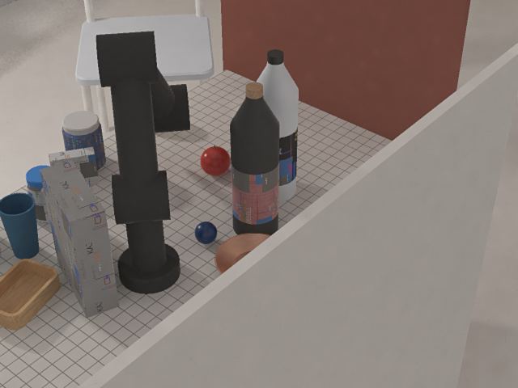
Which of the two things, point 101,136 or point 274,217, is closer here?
point 274,217

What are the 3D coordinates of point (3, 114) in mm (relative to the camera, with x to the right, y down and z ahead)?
(-999, -312, 3409)

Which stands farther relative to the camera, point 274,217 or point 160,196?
point 274,217

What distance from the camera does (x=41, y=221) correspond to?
168.1 centimetres

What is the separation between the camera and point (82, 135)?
1.759 metres

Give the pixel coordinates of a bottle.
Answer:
(255,165)

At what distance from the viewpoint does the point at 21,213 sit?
5.040 feet

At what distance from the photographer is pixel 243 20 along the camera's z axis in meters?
2.036

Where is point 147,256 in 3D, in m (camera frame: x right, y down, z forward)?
(-0.192, 0.108, 1.507)

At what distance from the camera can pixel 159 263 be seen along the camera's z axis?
1529 mm

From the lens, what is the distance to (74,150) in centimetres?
175.1

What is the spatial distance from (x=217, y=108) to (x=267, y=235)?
0.490 meters

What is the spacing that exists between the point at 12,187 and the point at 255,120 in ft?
5.770

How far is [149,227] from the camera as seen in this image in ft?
4.823

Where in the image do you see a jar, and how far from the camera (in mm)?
(84,134), 1758 mm

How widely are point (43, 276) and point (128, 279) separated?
163 mm

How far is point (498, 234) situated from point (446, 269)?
1.137m

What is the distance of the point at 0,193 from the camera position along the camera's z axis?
118.46 inches

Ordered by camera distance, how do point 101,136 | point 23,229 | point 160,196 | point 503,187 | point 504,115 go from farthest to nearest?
point 503,187 > point 101,136 > point 504,115 > point 23,229 > point 160,196
